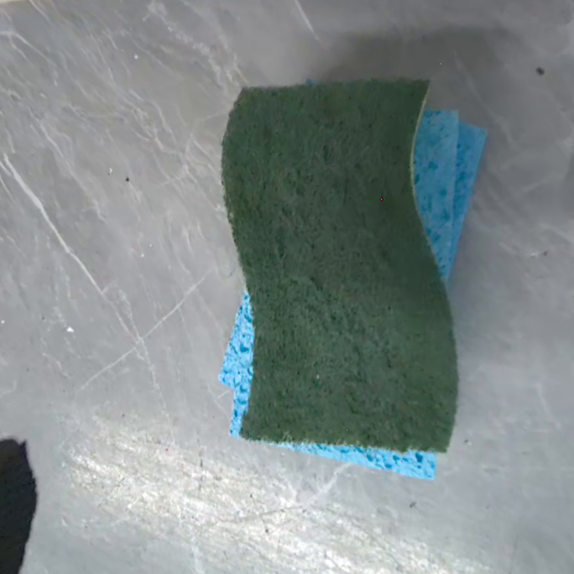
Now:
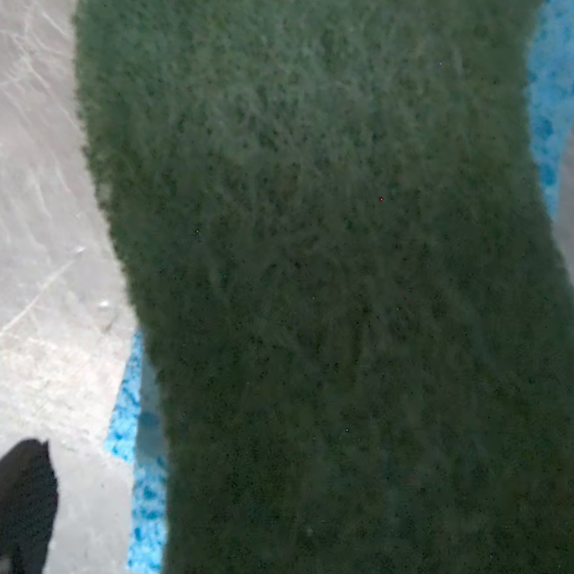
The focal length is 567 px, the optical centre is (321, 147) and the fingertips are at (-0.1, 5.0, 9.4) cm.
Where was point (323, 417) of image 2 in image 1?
[323, 318]
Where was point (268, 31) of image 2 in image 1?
[301, 146]
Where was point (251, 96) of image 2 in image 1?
[293, 173]
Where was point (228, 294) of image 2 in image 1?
[282, 260]
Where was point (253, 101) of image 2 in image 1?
[294, 175]
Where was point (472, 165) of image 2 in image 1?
[385, 201]
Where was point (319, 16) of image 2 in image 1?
[322, 139]
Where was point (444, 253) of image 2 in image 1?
[376, 241]
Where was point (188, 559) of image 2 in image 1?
[261, 387]
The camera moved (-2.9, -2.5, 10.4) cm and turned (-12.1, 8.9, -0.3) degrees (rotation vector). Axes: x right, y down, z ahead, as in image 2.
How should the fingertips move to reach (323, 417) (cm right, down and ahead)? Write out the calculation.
Same point in image 1: (323, 318)
Lens distortion: small
Without the rotation = (323, 318) rotated by (12.1, -8.9, 0.3) degrees = (235, 194)
Shift in y = 194 − 417 = -223 px
Pixels from centre = 194 − 147 = 47 px
Depth = (focal length × move down − pixels from centre × move ahead) / shift = (567 × (-2.5) − 47 × 10.4) / (-223) = (-1417.5 − 488.8) / (-223) = -1906.3 / (-223) = 8.5 cm
Right of the camera ≈ 0.0 cm
Down from the camera ≈ 3.8 cm
Offset = (right, down, depth) − fingertips = (0.0, 3.8, 8.5) − (-0.1, 5.0, 9.4) = (0.1, -1.2, -0.9) cm
Between the fingers? maybe
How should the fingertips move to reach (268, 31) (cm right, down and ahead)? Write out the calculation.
Same point in image 1: (301, 146)
Lens distortion: small
Without the rotation = (301, 146) rotated by (12.1, -8.9, 0.3) degrees = (210, 23)
Shift in x = 210 − 268 = -58 px
Pixels from centre = 210 − 321 = -111 px
Depth = (focal length × move right − pixels from centre × move ahead) / shift = (567 × (-2.9) − (-111) × 10.4) / (-58) = (-1644.3 − (-1154.4)) / (-58) = -489.9 / (-58) = 8.4 cm
Right of the camera = (x − centre x) × depth / focal length = (268 − 321) × 8.4 / 567 = -0.8 cm
Down from the camera = (y − centre y) × depth / focal length = (31 − 147) × 8.4 / 567 = -1.7 cm
Offset = (right, down, depth) − fingertips = (-0.8, -1.7, 8.4) − (-0.1, 5.0, 9.4) = (-0.7, -6.7, -1.0) cm
Between the fingers? no
